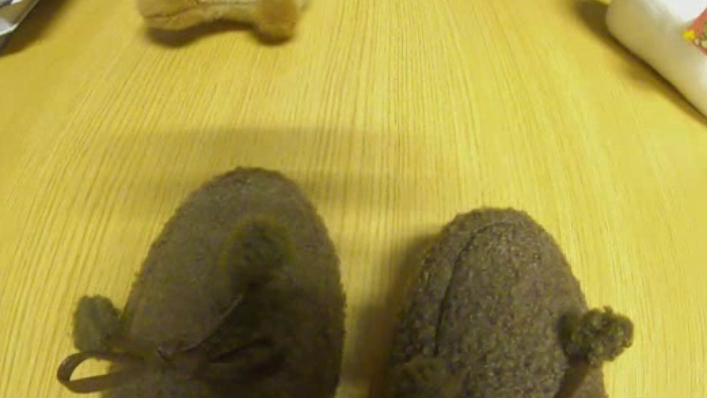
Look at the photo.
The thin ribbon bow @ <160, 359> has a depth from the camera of 117 mm.
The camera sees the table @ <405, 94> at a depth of 281 mm.
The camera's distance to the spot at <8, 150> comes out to 243 mm.
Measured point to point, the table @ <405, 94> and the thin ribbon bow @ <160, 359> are 229 mm apart.
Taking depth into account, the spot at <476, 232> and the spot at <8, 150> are 301 mm apart.
